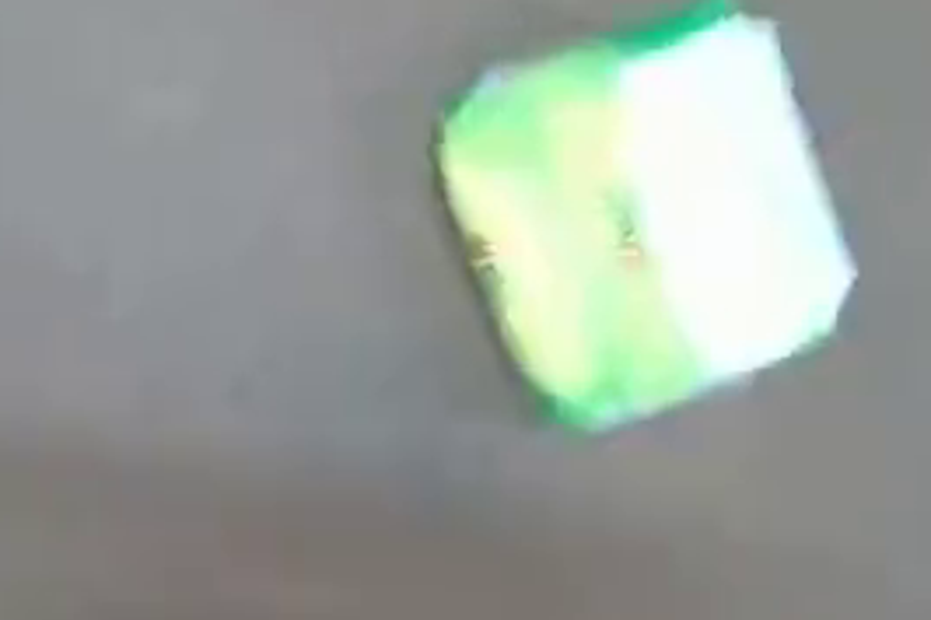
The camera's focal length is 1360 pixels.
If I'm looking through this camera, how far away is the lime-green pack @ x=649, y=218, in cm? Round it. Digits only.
45
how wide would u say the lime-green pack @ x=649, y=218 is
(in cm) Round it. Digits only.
13
